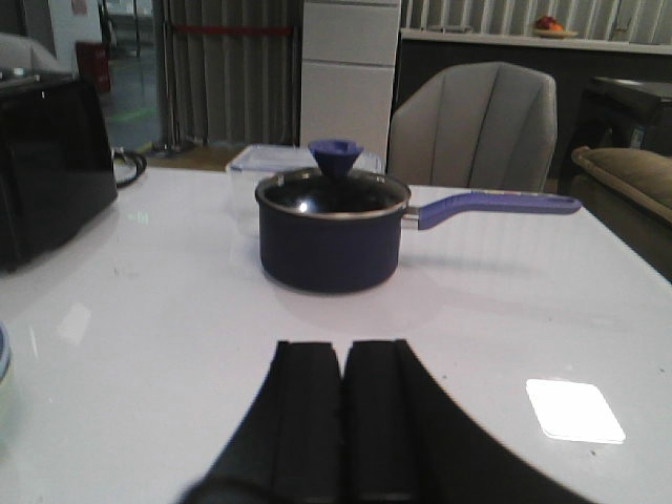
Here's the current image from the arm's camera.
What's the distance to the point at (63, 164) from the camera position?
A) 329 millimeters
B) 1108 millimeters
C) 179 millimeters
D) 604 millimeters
D
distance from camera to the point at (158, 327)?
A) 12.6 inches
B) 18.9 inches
B
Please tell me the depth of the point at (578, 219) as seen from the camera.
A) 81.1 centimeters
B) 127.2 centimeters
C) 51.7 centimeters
A
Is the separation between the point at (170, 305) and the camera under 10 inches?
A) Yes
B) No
B
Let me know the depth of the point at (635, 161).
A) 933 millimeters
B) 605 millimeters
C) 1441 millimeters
C
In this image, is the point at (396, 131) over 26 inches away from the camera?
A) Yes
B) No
A
